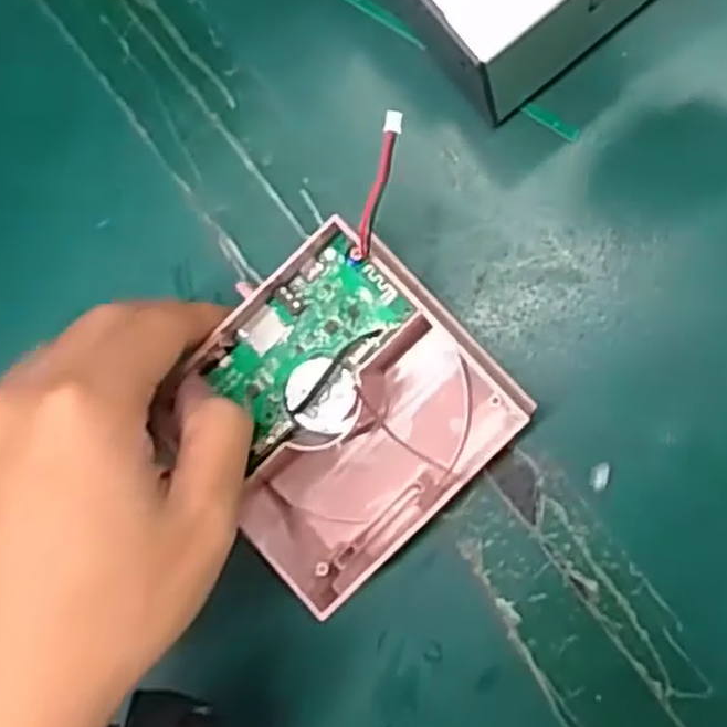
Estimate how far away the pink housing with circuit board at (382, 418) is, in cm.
32.8
